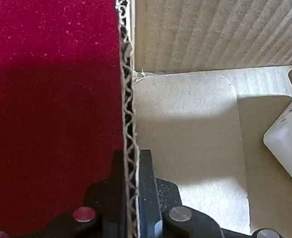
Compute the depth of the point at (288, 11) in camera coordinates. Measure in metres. Roughly 0.096 metres
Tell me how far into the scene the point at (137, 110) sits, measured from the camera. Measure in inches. Roughly 5.5 inches
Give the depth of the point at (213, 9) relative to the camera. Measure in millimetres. Roughly 94 millimetres
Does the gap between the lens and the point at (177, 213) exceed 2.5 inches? Yes
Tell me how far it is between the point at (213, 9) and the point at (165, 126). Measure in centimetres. Roughly 6.5 centimetres
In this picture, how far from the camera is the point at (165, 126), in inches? Roughly 5.5 inches
